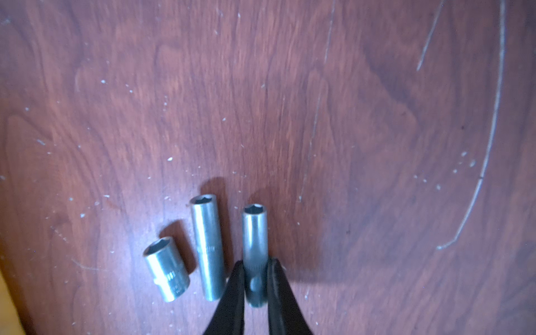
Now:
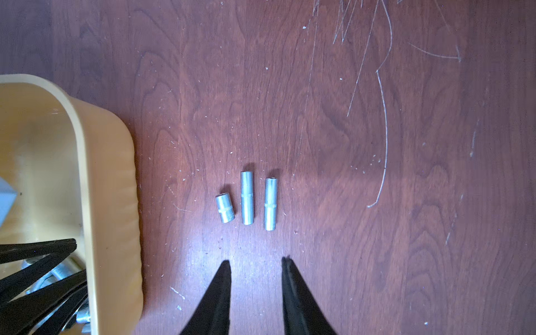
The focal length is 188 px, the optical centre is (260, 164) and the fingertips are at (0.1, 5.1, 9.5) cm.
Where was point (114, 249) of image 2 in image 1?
out of view
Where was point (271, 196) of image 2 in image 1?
[254, 249]
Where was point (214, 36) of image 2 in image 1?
out of view
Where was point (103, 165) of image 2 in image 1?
out of view
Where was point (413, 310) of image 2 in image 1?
out of view
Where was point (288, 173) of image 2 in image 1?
[289, 195]
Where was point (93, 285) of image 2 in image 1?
out of view
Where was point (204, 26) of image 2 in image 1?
out of view
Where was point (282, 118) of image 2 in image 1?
[275, 80]
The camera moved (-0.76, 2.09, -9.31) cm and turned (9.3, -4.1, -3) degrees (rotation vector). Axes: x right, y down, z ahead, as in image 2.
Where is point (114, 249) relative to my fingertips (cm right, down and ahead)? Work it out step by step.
In image 1: out of view, so can't triangulate
Depth by eye ≈ 15.0 cm
Right of the camera ≈ -11.6 cm
Down from the camera ≈ 6.3 cm
From the fingertips = (right, down, depth) - fingertips = (-11.6, 6.3, 15.0) - (0.1, 5.1, 9.5) = (-11.7, 1.2, 5.5) cm
If I closed now, would that point be between the fingertips? no
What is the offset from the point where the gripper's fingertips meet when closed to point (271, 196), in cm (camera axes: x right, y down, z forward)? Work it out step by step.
In image 1: (254, 249)
Lens distortion: small
With the camera's turn undone = (254, 249) rotated by (-9.3, 4.1, 3) degrees = (262, 289)
Shift in y = 289 - 196 = 93 px
Pixels from centre = 289 - 164 = 125 px
Depth = (focal length × move down - pixels from centre × move ahead) / shift = (188 × 2.09 - 125 × (-9.31)) / 93 = (392.92 - (-1163.75)) / 93 = 1556.67 / 93 = 16.7 cm
Right of the camera ≈ 1.0 cm
Down from the camera ≈ 2.6 cm
From the fingertips = (right, down, depth) - fingertips = (1.0, 2.6, 16.7) - (0.1, 5.1, 9.5) = (0.9, -2.5, 7.2) cm
If I closed now, would that point be between the fingertips? no
